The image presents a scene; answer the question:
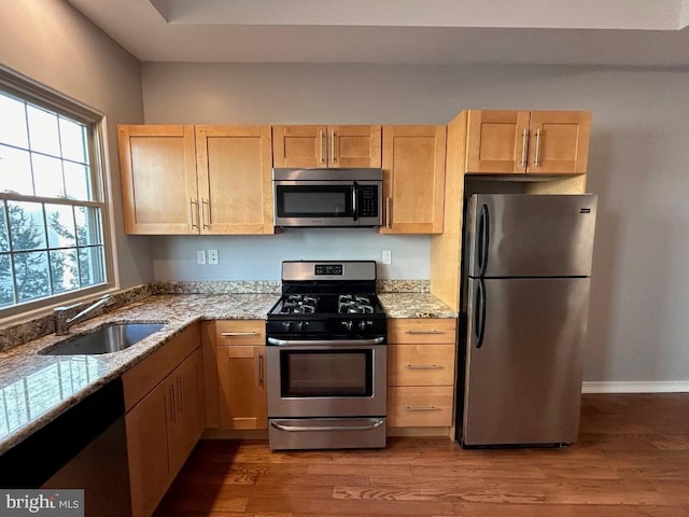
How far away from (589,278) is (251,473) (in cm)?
237

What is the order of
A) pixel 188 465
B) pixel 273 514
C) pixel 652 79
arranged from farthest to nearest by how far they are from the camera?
pixel 652 79, pixel 188 465, pixel 273 514

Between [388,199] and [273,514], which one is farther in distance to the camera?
[388,199]

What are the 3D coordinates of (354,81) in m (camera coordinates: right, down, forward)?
(0.08, -1.38, 2.47)

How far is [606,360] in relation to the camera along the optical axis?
2.72 metres

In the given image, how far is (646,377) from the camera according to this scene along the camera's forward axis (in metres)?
2.73

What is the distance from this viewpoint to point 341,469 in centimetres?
194

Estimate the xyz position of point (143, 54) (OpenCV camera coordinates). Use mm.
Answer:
(-1465, -1488, 2309)

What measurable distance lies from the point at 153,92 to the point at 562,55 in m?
3.08

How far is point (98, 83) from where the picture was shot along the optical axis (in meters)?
2.04

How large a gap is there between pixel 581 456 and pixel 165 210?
328 cm

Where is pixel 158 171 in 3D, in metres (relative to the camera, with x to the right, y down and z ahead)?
(-1.33, -0.62, 2.27)

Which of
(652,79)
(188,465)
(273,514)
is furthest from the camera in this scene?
(652,79)

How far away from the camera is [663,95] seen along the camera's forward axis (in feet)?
8.14

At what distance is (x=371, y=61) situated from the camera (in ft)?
7.94

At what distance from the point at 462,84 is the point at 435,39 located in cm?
51

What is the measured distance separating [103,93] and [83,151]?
0.41 metres

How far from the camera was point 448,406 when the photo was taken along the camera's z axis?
2.12m

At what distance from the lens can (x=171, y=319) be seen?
76.3 inches

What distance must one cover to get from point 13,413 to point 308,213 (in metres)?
1.70

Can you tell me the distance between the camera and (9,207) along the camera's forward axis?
5.08 feet

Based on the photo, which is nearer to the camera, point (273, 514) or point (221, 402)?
point (273, 514)

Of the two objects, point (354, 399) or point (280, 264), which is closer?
point (354, 399)
